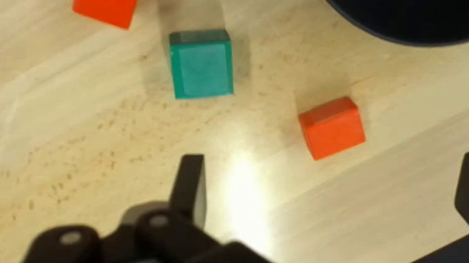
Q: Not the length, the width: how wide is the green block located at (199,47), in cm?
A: 3.3 cm
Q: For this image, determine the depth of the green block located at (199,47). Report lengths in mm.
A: 249 mm
